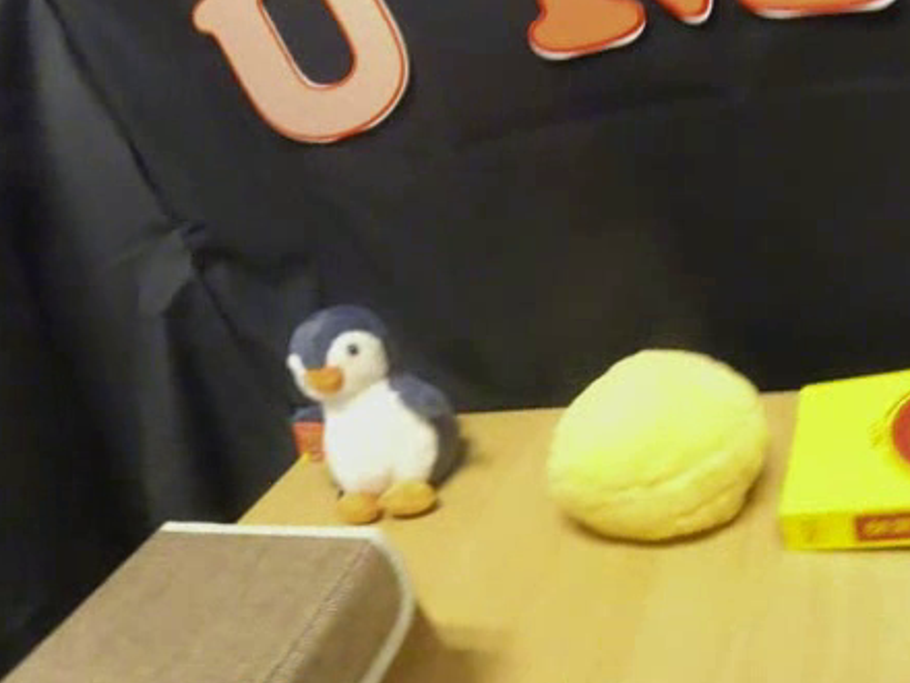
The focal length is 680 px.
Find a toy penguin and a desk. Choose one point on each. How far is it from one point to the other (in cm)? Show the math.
Toy penguin: at (371, 414), depth ≈ 64.4 cm
Desk: at (867, 671), depth ≈ 30.7 cm
Offset across the image ≈ 35.2 cm
Depth offset = 64.4 - 30.7 = 33.7 cm
Straight-line distance = sqrt(offset across the image^2 + depth offset^2) = sqrt(35.2^2 + 33.7^2) = 48.7 cm
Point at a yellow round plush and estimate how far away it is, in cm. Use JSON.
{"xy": [658, 446], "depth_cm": 45.2}
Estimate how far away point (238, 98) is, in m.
0.826
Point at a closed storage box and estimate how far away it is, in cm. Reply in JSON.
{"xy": [236, 650], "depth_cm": 30.6}
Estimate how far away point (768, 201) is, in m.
0.551
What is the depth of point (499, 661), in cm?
44.9
